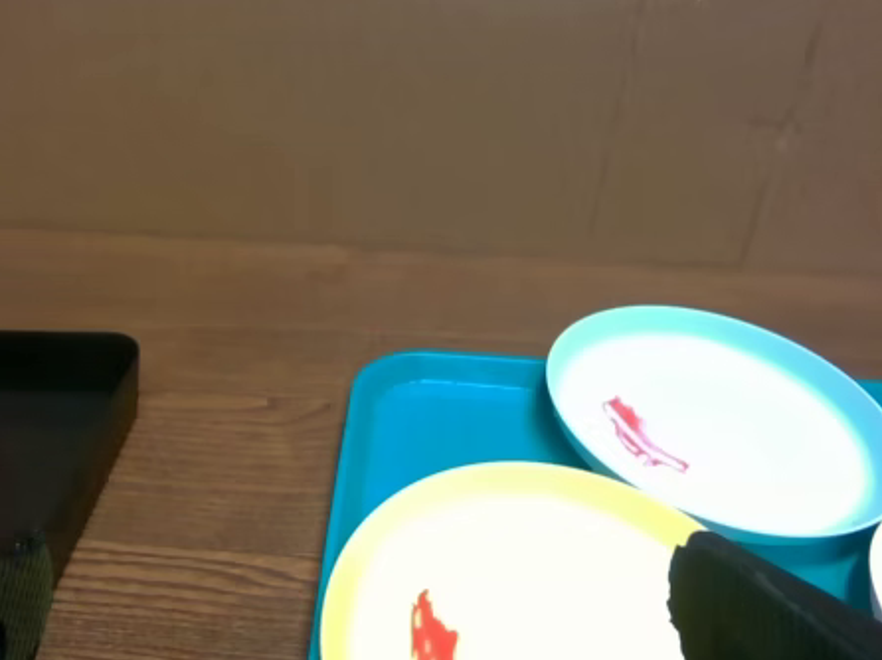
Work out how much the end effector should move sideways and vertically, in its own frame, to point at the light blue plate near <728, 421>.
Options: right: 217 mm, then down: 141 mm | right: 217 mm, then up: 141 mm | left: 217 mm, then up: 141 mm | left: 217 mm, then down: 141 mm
right: 217 mm, then down: 141 mm
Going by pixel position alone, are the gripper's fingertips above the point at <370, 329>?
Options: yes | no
no
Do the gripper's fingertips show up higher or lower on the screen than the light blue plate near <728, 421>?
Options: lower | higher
lower
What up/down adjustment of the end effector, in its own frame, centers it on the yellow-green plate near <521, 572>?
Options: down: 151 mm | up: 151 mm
down: 151 mm
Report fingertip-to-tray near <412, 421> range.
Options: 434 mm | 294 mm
294 mm
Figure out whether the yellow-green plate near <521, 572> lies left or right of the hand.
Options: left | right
right
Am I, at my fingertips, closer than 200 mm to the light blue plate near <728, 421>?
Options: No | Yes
No
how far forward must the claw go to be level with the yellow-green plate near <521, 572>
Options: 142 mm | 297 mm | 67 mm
142 mm
